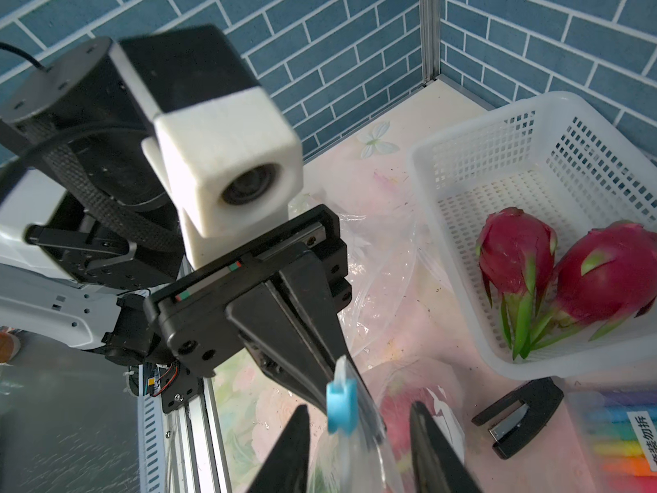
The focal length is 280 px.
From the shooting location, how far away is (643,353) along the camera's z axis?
0.232m

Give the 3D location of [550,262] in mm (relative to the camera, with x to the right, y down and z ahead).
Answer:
(271, 18, 314)

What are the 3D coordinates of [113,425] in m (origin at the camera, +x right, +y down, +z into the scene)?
(-0.370, 0.290, 0.503)

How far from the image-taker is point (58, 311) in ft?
1.125

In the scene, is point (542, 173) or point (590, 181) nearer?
point (590, 181)

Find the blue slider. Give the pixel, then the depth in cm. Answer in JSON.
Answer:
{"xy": [342, 403], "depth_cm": 8.8}

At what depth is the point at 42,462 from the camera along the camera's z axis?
1.683 feet

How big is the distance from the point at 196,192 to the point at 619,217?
0.506 m

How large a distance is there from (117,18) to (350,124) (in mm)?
458

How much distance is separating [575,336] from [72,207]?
20.14 inches

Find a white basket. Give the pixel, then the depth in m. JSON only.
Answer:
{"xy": [508, 107], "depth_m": 0.410}

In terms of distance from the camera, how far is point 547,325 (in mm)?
320

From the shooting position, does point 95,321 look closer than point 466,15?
Yes

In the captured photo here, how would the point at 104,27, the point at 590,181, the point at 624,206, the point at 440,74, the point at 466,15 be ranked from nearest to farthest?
the point at 624,206, the point at 590,181, the point at 104,27, the point at 466,15, the point at 440,74

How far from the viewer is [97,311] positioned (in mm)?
373

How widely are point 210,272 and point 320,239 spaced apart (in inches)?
2.20

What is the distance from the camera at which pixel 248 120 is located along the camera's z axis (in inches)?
2.84

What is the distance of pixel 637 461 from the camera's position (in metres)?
0.257

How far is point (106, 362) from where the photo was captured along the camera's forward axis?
0.573 metres
